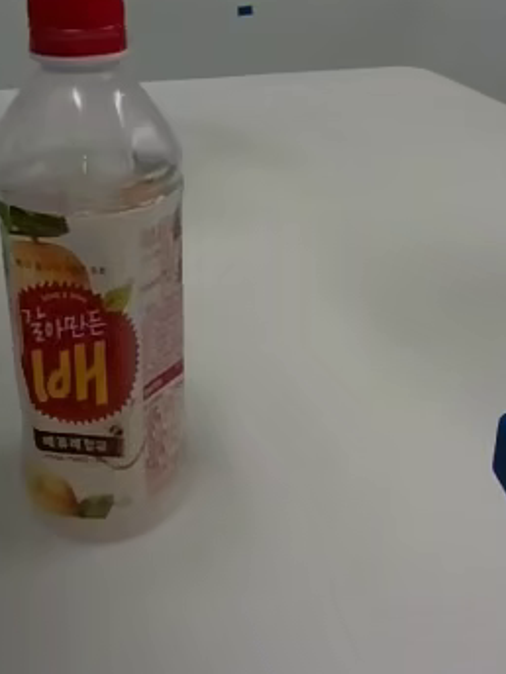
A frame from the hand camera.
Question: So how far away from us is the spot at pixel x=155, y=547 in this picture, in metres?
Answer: ~0.310 metres

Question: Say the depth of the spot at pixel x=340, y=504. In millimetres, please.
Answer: ~335 millimetres

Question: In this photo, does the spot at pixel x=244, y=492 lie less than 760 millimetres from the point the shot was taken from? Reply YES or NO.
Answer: YES

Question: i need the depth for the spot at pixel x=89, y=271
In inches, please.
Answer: ~9.7 inches

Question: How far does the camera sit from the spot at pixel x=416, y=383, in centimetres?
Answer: ~41.1 centimetres

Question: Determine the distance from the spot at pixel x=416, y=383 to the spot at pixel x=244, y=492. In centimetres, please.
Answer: ~12.2 centimetres

